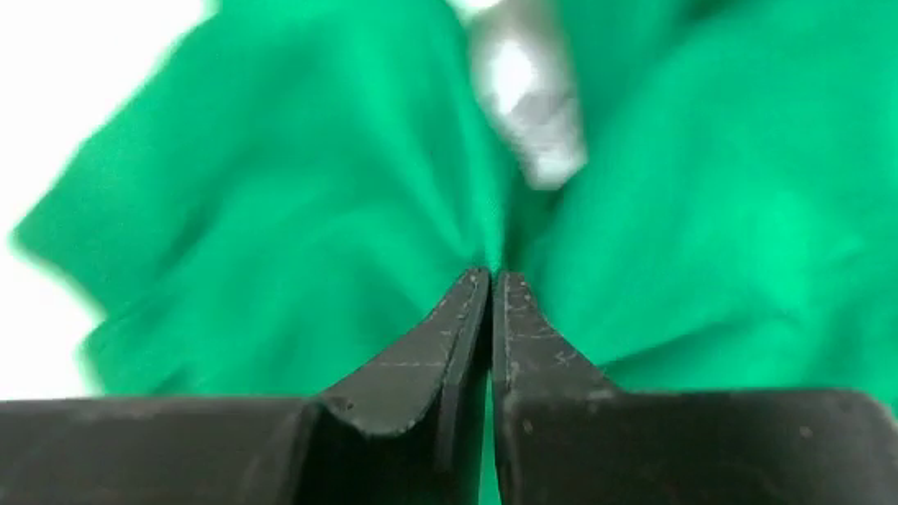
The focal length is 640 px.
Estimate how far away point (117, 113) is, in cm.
21.5
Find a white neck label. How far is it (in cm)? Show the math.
Pixel: (530, 97)
Edges: (477, 92), (571, 69)
Size in pixels = √((571 − 477)² + (92 − 69)²) = 97 px
Real size ≈ 3.1 cm
Distance from the camera = focal length × real size ÷ size in pixels = 640 × 3.1 ÷ 97 = 20.5 cm
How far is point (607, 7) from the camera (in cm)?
20.3
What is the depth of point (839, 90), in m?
0.20
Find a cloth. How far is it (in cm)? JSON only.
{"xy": [774, 138], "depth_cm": 20.3}
